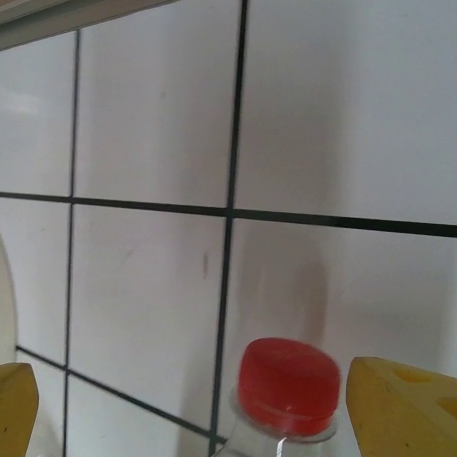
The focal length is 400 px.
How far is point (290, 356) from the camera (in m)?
0.12
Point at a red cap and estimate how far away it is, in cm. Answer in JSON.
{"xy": [289, 380], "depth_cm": 10.9}
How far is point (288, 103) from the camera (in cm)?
14.8
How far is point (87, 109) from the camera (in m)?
0.21
